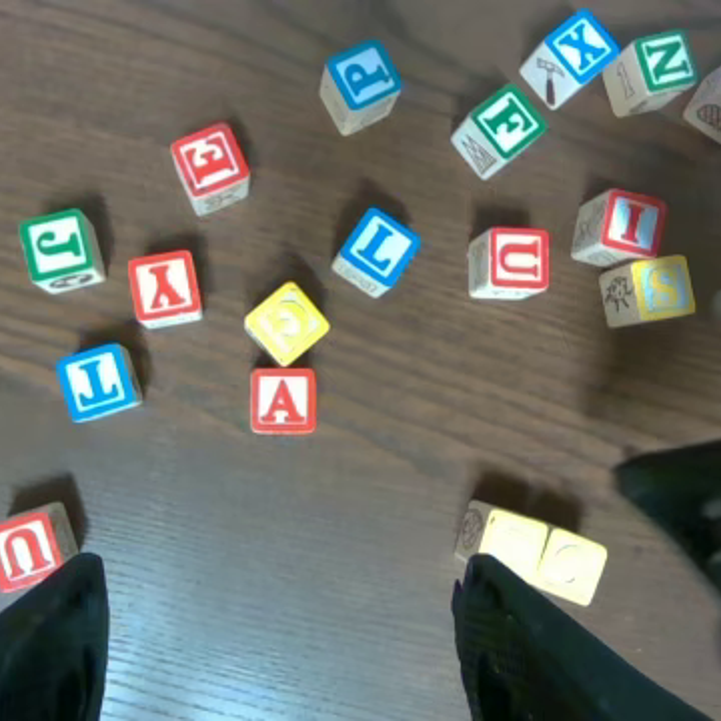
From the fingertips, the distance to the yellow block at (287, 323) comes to twenty-two centimetres.
